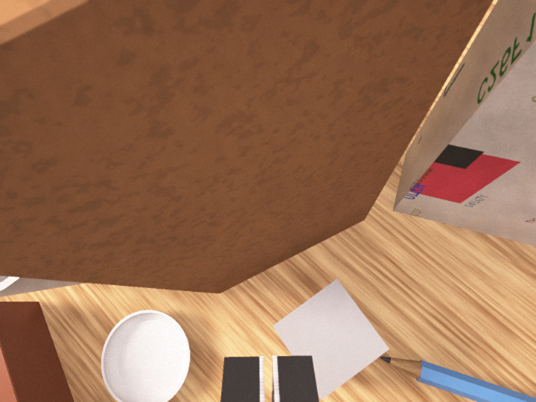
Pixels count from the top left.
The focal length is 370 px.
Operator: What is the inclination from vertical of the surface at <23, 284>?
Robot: ~9 deg
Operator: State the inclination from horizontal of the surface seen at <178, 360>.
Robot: ~0 deg
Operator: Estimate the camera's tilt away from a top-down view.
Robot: ~17 deg
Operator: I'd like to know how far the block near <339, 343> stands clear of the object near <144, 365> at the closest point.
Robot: ~0.051 metres
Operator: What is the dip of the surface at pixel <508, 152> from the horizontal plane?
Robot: ~90 deg
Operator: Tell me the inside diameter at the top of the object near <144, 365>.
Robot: ~0.049 metres
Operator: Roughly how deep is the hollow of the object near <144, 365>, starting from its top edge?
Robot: ~0.007 metres
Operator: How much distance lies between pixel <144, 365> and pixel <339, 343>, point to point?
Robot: ~0.115 metres
